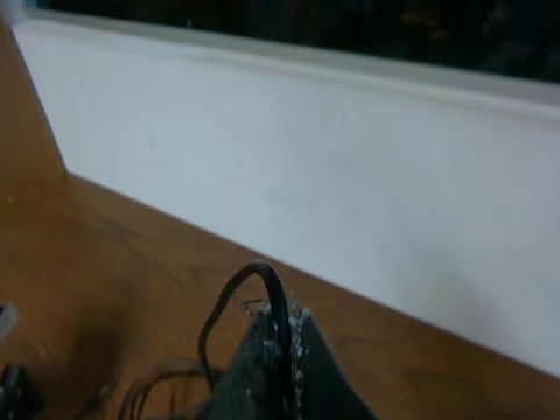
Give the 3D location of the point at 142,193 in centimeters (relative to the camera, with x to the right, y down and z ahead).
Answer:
(-30.5, -3.8, 83.8)

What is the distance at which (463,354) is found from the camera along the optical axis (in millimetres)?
567

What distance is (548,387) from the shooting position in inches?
20.70

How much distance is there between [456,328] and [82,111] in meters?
0.823

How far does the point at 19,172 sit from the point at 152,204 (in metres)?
0.333

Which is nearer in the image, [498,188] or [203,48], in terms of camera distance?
[498,188]

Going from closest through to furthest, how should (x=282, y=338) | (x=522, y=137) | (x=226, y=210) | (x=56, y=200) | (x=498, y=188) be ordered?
1. (x=282, y=338)
2. (x=522, y=137)
3. (x=498, y=188)
4. (x=226, y=210)
5. (x=56, y=200)

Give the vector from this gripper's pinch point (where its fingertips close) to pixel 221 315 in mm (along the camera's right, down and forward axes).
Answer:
(-95, 138, 524)

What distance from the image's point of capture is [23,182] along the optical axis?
0.883 m

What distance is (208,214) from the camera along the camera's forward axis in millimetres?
755

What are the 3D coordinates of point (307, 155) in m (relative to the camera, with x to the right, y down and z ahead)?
(0.040, -0.080, 0.557)

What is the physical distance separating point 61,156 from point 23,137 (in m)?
0.104

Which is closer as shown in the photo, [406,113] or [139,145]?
[406,113]

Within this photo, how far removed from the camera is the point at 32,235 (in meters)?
0.771

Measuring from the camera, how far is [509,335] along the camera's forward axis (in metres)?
0.545

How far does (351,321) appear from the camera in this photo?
61.3 cm

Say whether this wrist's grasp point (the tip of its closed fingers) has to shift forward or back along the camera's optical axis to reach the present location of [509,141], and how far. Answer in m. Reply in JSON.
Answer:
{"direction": "forward", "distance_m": 0.316}

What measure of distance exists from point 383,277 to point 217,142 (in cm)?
35.0

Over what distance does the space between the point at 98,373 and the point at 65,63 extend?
22.98 inches

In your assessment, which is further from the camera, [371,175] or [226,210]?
[226,210]

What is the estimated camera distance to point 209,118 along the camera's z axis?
0.616 metres

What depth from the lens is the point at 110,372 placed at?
1.768 feet

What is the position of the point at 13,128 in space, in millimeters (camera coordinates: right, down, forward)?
(-592, -180, 824)

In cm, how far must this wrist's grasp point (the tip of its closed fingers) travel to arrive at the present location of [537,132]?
41.9

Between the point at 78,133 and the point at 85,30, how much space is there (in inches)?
9.97

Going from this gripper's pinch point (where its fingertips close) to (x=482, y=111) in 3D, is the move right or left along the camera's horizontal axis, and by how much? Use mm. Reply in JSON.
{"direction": "right", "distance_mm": 220}

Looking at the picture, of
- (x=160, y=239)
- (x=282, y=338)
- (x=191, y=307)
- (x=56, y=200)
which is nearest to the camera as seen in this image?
(x=282, y=338)
